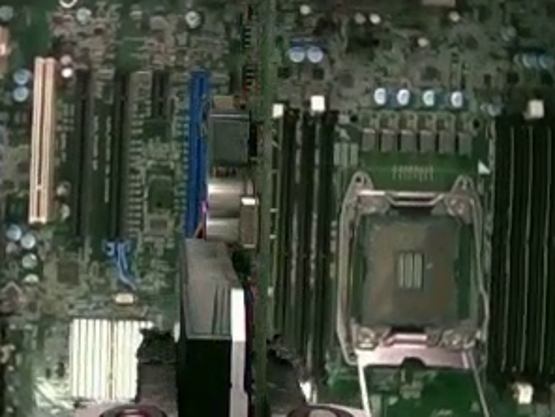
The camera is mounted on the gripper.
What's the straight distance from the processor socket located at 405,265 over to the gpu located at 214,395? (in centimetres) -> approx 29.2 cm
Answer this for the image: the gpu located at 214,395 closer to the camera than the processor socket located at 405,265? -> Yes.
At what distance from the camera does point 21,38 appear? (in centimetres) -> About 37.4 cm from the camera.
What depth does the camera see point 14,292 at? (in centimetres) -> I'd estimate 38.3 cm.
